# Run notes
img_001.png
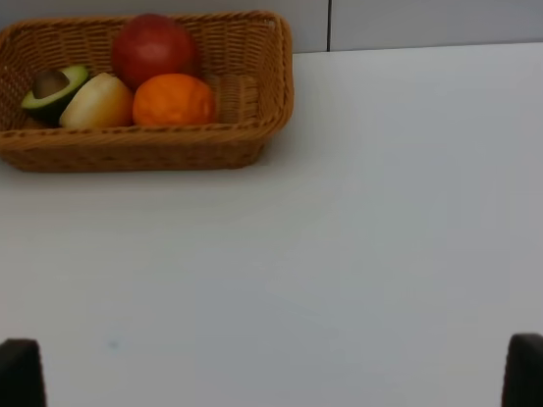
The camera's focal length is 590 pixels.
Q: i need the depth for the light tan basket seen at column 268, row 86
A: It's roughly 56.8 cm from the lens.
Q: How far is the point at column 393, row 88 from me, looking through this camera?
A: 61.5 cm, roughly.
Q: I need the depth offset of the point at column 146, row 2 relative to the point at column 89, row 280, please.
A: The gap is 17.2 cm.
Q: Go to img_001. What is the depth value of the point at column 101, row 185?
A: 52.7 cm or so.
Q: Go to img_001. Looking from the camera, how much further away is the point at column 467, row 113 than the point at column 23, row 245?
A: The point at column 467, row 113 is farther by 9.9 cm.
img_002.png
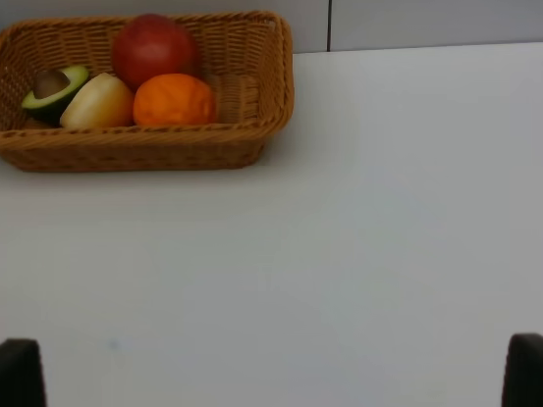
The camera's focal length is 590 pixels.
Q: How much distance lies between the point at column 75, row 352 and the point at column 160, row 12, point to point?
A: About 38.0 cm.
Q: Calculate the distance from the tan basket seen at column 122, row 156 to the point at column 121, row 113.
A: That's roughly 4.5 cm.
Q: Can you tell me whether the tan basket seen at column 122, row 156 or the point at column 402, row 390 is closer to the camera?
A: The nearer one is the point at column 402, row 390.
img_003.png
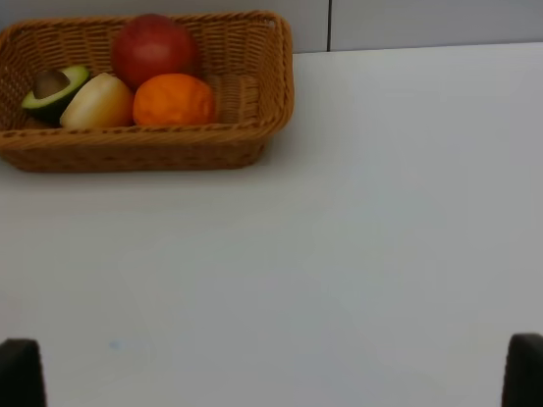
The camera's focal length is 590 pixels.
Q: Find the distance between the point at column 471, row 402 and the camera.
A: The camera is 37.1 cm from the point at column 471, row 402.
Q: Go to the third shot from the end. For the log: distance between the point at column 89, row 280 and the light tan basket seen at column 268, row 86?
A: Just about 24.8 cm.
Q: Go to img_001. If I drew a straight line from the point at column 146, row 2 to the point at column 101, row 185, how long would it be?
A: Looks like 21.7 cm.
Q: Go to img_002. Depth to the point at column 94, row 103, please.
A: The camera is 50.9 cm from the point at column 94, row 103.
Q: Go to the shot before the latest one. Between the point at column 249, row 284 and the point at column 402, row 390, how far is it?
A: Around 13.2 cm.
